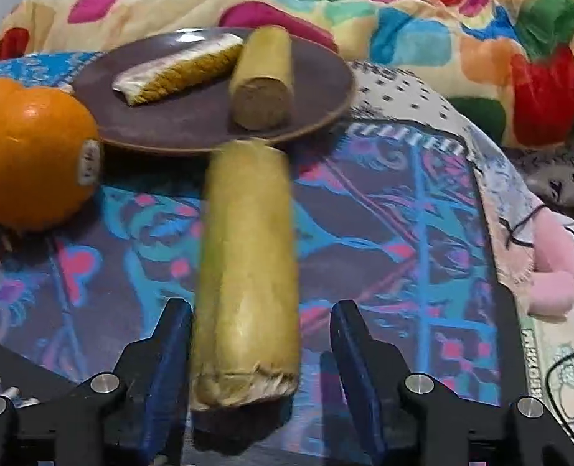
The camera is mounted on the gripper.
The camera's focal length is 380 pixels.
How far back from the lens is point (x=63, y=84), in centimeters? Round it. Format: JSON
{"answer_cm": 27}
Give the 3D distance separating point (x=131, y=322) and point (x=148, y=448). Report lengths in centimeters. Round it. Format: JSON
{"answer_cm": 8}
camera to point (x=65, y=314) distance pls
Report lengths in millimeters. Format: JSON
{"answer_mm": 133}
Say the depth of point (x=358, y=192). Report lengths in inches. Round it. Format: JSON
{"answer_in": 8}
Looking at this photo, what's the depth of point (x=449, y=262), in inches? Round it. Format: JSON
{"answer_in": 7}
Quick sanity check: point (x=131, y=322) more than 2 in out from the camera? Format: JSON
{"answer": true}
